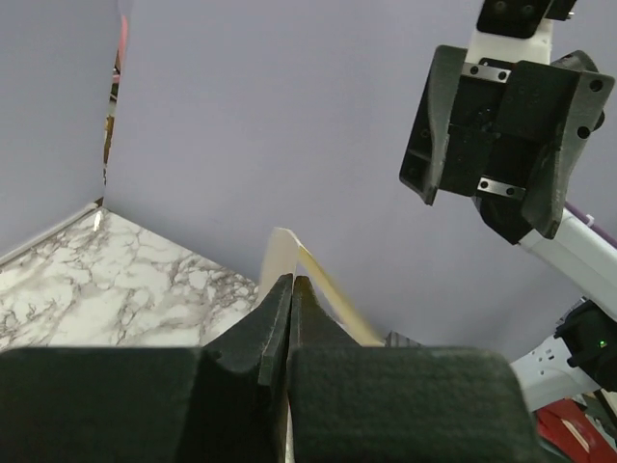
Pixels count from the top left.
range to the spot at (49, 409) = 3.1 centimeters
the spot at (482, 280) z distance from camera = 79.0 centimeters
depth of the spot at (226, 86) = 70.9 centimeters
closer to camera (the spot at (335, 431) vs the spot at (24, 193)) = the spot at (335, 431)
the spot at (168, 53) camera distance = 70.2 centimeters
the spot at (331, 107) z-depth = 68.8 centimeters
